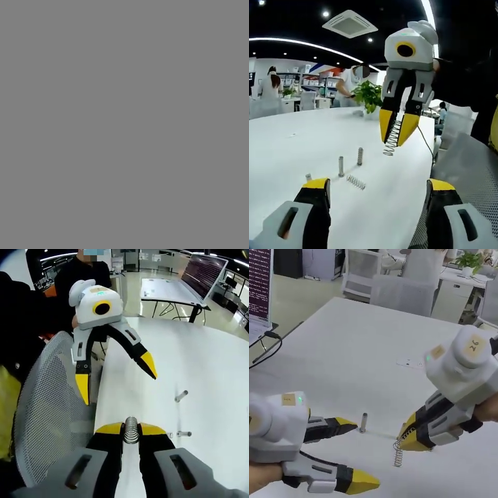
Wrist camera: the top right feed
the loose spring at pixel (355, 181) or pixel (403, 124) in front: pixel (403, 124)
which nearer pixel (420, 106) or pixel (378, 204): pixel (420, 106)
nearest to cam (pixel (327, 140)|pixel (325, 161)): pixel (325, 161)
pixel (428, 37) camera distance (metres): 0.113
